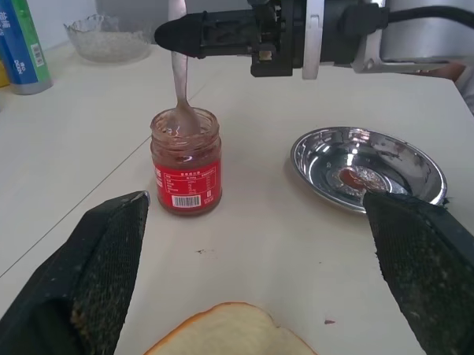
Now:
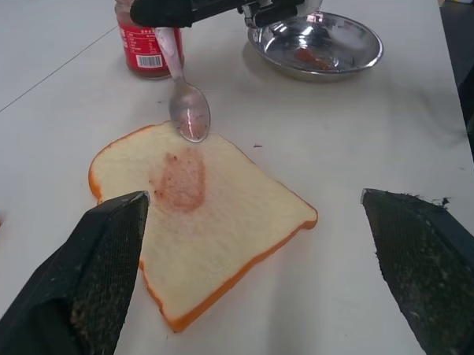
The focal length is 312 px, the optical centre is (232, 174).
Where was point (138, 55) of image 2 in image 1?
[174, 195]
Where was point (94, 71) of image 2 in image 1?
hidden
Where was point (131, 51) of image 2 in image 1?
[166, 191]
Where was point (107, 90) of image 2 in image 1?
hidden
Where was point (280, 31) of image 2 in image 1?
[323, 151]
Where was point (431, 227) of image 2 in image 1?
on the gripper
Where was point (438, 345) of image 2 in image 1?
on the gripper
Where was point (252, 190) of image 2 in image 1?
out of view
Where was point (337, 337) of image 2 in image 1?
out of view
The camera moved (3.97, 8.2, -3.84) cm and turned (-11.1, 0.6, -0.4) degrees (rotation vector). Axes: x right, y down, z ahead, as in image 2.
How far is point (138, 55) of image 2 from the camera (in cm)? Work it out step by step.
Match in image 1: (174, 195)
Lens distortion: small
Without the rotation = (174, 195) rotated by (11.1, -0.6, 0.4) degrees = (170, 134)
Parallax in y = 134 - 55 = 79 px
Pixels from centre = 134 - 174 = -40 px
Depth = (focal length × move down - pixels from centre × move ahead) / parallax = (312 × 8.2 - (-40) × (-3.84)) / 79 = (2558.4 - 153.6) / 79 = 2404.8 / 79 = 30.4 cm
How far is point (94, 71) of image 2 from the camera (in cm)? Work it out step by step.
Match in image 1: hidden, so can't triangulate
Depth ≈ 32.4 cm
